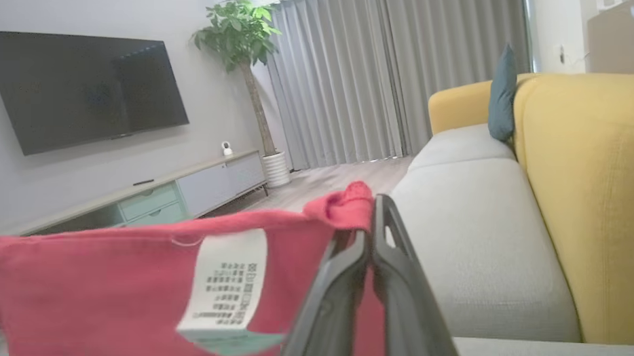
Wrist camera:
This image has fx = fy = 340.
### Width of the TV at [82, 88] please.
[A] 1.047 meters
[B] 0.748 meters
B

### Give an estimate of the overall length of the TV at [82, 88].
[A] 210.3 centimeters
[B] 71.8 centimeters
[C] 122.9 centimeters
C

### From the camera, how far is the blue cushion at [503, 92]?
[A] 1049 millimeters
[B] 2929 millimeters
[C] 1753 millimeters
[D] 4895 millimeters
C

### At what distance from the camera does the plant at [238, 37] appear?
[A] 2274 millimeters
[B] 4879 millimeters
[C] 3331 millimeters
C

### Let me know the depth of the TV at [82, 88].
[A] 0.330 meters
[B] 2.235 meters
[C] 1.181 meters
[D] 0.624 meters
B

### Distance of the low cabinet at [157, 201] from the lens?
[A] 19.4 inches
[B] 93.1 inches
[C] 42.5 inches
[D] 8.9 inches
B

